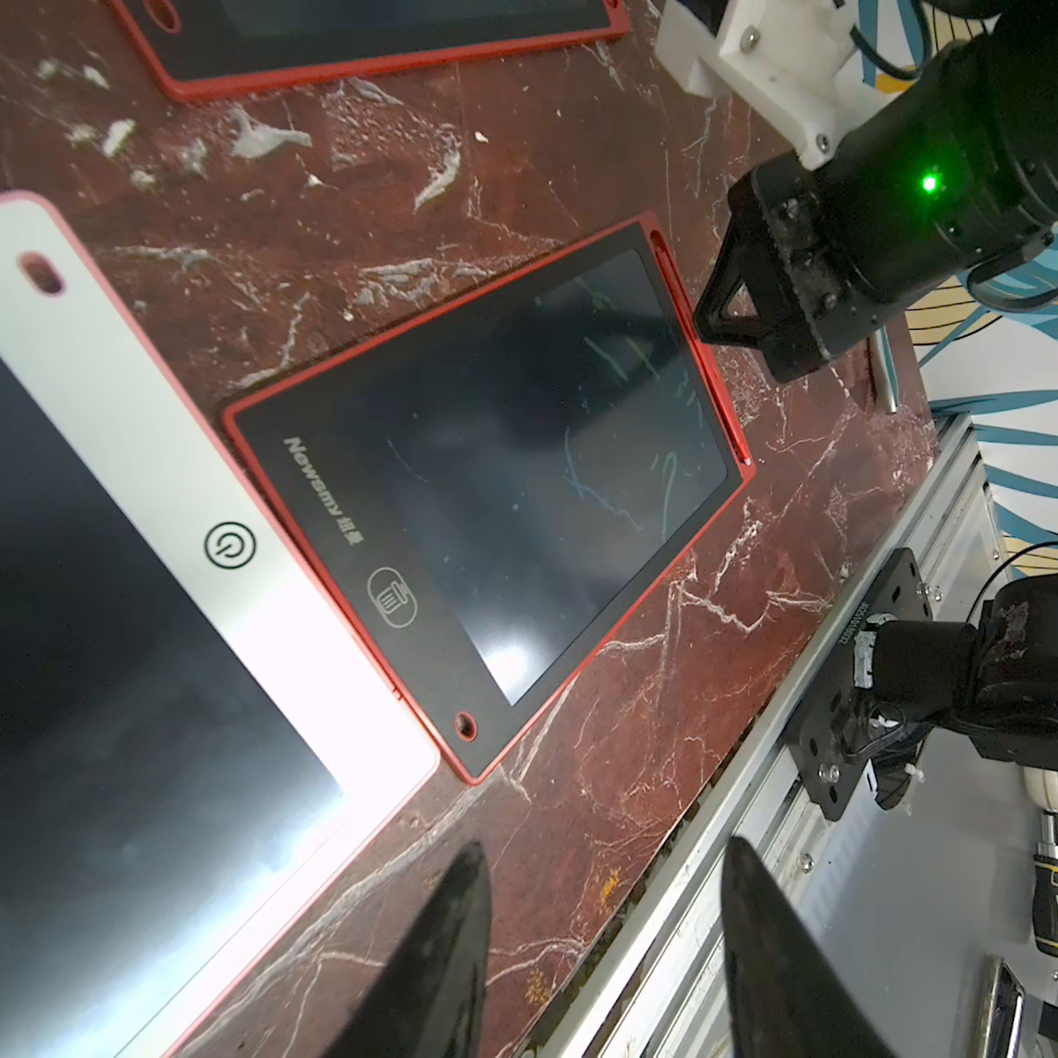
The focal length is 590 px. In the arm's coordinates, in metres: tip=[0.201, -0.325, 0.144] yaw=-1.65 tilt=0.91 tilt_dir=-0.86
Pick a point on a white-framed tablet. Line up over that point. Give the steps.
White-framed tablet: at (90, 740)
Spot straight below the gripper: (339, 736)
Gap right in the image ≈ -0.061 m
Gap up in the image ≈ 0.007 m
Image right, in the arm's axes = (cos(yaw), sin(yaw)) = (cos(-1.65), sin(-1.65)) = (-0.079, -0.997)
Image up, in the arm's axes = (-sin(yaw), cos(yaw)) = (0.997, -0.079)
Move = gap right · image right + gap up · image up = -0.061 · (-0.079, -0.997) + 0.007 · (0.997, -0.079) = (0.012, 0.060) m
New position = tip + move = (0.201, -0.325) + (0.012, 0.060) = (0.213, -0.265) m
Distance to move = √(0.012² + 0.060²) = 0.061 m
Lined up before moving (within 0.02 m)? 0.061 ≥ 0.02, so no
